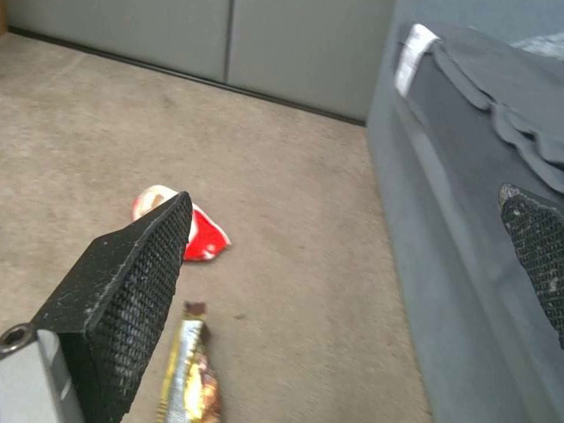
Of the pair the surface at [354, 200] and the gold wrapper @ [187, 391], the one farther out is the surface at [354, 200].
The z-distance from the camera to the surface at [167, 169] is 32 in.
The distance from the camera to the surface at [457, 37] is 22 in.
From the camera's viewpoint, the closer of the surface at [290, 375] and the surface at [338, 309] is the surface at [290, 375].
